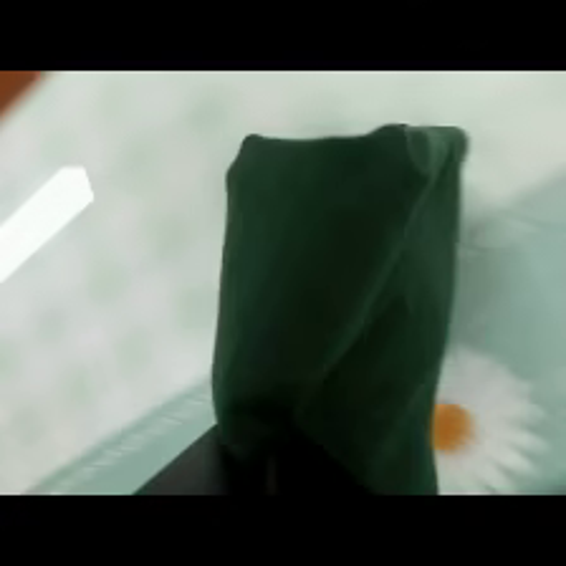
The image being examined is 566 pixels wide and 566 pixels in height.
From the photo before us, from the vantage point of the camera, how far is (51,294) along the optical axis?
0.599 metres

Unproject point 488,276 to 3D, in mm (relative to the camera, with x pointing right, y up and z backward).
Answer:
(169, 27, -403)

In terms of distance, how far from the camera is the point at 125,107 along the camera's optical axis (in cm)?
56.5

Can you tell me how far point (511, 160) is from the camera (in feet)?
1.300

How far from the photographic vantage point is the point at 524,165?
0.393 metres

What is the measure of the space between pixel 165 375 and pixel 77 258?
0.157m

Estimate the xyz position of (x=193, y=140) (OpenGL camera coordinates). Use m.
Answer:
(-0.047, 0.158, -0.523)

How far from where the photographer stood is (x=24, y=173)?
0.625 meters

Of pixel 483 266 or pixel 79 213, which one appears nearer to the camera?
pixel 483 266

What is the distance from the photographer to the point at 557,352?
0.383 metres

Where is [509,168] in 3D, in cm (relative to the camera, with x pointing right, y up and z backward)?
(18.0, 10.1, -39.7)

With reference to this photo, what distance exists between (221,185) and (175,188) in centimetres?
4.9

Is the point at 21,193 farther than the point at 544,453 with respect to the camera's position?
Yes

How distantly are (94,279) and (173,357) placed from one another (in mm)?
120

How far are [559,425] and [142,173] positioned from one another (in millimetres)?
404

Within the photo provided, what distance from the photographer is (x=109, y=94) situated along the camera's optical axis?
0.576 m

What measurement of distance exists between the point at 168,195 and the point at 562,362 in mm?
347

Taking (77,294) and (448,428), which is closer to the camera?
(448,428)

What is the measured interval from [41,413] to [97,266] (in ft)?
0.544

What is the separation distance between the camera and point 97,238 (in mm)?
572

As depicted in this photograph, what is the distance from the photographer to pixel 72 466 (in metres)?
0.582
